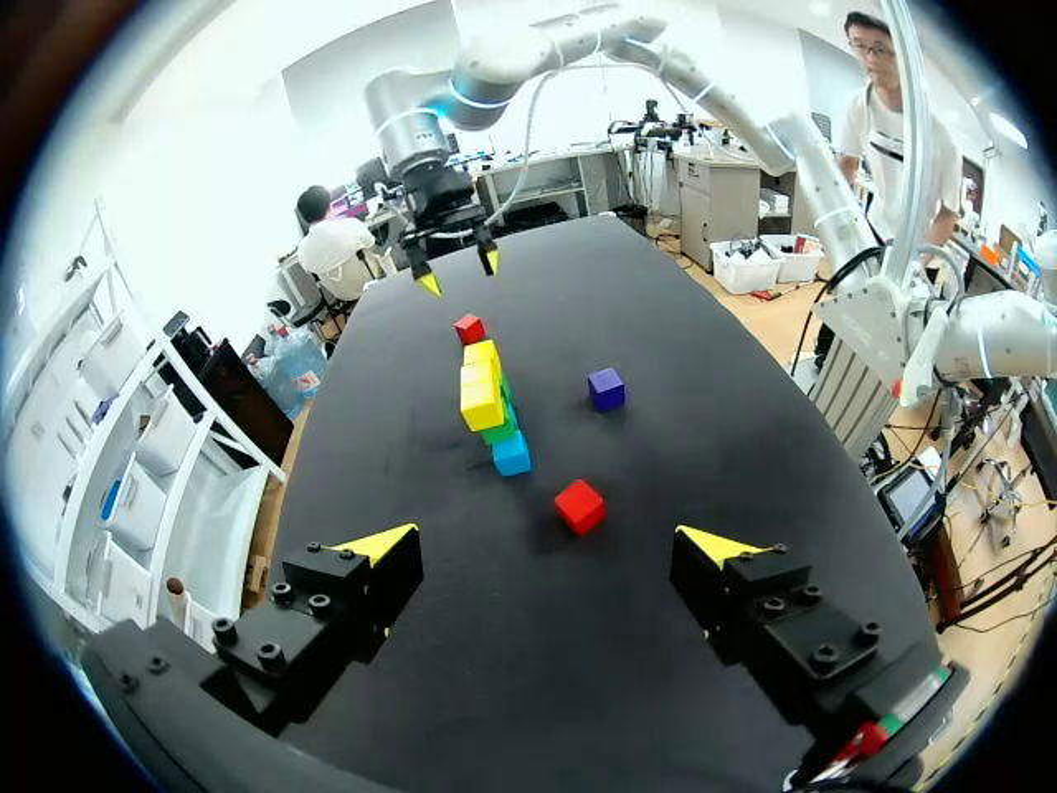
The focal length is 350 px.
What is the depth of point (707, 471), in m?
0.299
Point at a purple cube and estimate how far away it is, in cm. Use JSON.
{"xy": [606, 387], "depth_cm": 35.6}
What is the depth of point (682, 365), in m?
0.398
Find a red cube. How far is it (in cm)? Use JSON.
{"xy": [582, 508], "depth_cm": 27.2}
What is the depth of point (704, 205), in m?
1.655
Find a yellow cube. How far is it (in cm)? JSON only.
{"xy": [479, 397], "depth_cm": 29.4}
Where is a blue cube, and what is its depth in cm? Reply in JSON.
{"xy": [512, 458], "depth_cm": 32.2}
